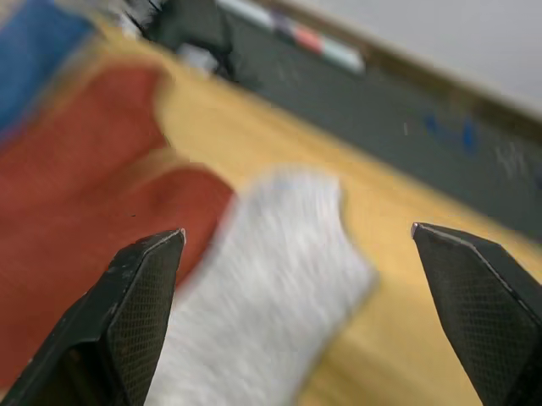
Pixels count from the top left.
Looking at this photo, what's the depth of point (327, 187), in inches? 7.1in, roughly.
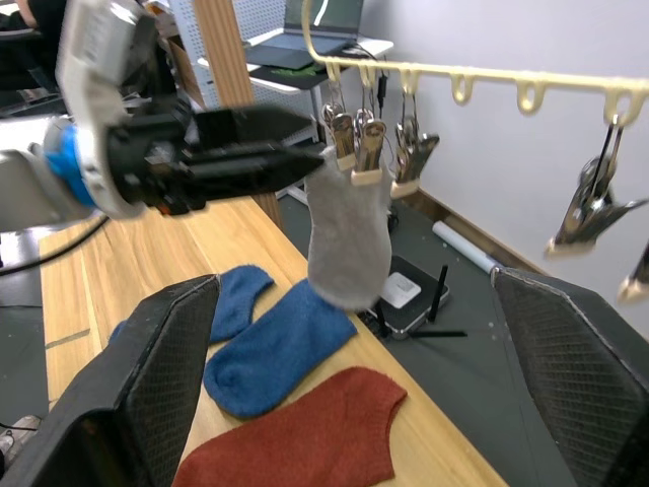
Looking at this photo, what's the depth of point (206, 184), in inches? 7.8in, roughly.
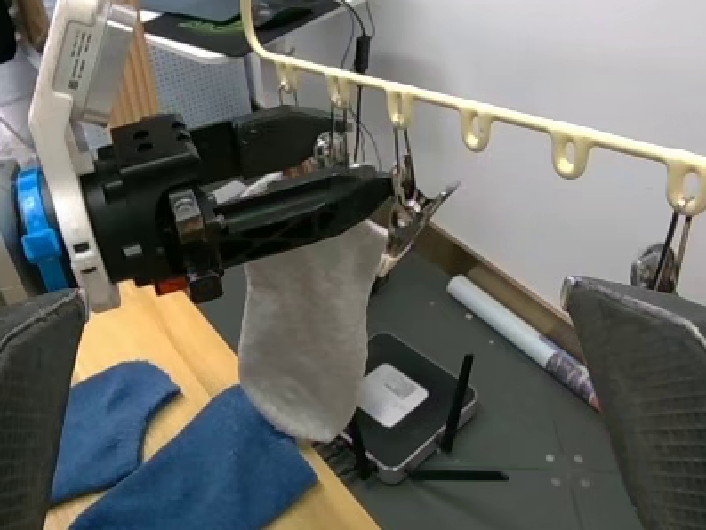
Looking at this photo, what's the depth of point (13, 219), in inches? 9.0in, roughly.
